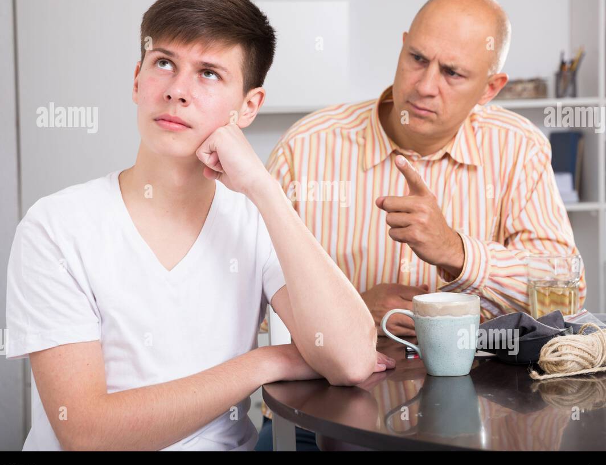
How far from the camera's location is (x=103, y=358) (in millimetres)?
1169

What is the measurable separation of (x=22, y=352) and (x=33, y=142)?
1812 mm

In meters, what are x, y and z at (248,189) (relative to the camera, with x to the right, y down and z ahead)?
(-0.09, -0.07, 1.20)

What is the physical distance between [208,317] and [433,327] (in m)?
0.38

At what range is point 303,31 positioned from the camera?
9.13 feet

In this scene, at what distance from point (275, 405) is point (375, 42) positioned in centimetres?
238

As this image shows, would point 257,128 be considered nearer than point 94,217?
No

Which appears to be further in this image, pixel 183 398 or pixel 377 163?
pixel 377 163

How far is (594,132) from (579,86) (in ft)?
1.03

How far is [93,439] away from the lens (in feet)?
3.41

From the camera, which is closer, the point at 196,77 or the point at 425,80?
the point at 196,77

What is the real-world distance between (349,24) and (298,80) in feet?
1.60

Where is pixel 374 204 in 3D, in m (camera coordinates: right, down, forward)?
(0.18, -0.07, 1.84)

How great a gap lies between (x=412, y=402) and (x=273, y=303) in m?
0.39

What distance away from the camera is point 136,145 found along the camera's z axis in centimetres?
275

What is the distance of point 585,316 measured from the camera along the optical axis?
51.1 inches

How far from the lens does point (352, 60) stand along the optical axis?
3.14 meters

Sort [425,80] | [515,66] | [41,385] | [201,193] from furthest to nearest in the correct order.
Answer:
[515,66] → [425,80] → [201,193] → [41,385]

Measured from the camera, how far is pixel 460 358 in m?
1.08

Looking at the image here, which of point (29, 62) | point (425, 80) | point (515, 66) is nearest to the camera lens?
point (425, 80)

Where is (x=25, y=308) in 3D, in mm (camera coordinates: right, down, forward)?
(-404, 111, 1101)

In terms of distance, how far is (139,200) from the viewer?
1255 mm

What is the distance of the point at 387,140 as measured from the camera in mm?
1859
